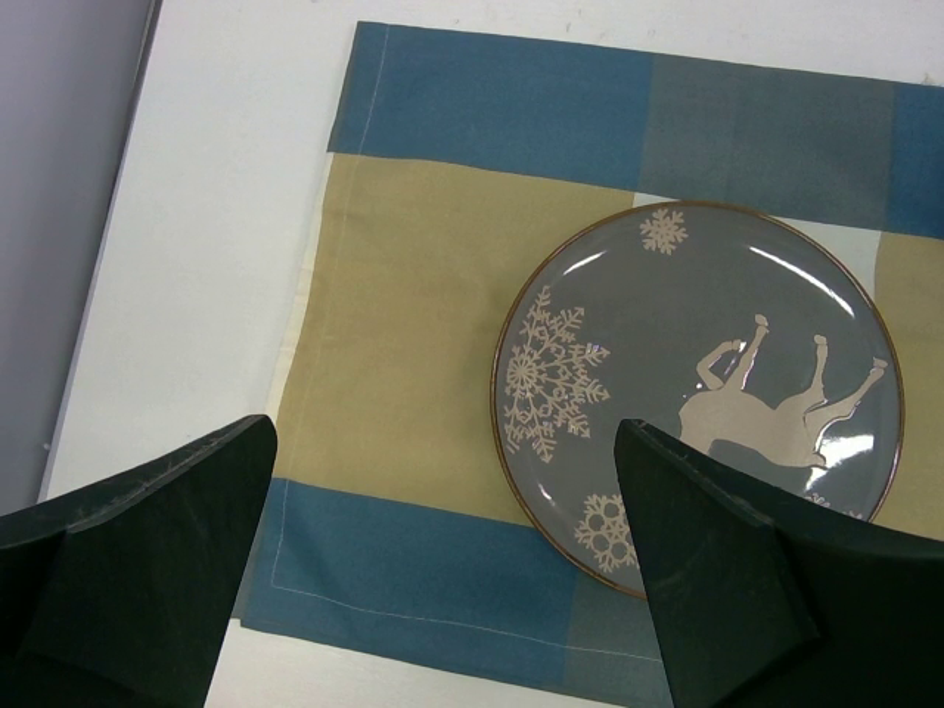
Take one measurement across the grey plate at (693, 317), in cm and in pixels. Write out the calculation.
Physical size ≈ 21.2 cm
Opposite edges: (498, 447), (879, 321)
Apparent size = sqrt((879 - 498)^2 + (447 - 321)^2) = 401 px
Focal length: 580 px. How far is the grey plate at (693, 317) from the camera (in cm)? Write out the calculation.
Depth = focal length * physical size / apparent size = 580 * 21.2 / 401 = 30.7 cm
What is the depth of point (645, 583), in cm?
12.6
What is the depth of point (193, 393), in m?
0.338
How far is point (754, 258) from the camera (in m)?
0.313
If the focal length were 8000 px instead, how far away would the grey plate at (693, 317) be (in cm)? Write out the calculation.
Depth = focal length * physical size / apparent size = 8000 * 21.2 / 401 = 422.9 cm
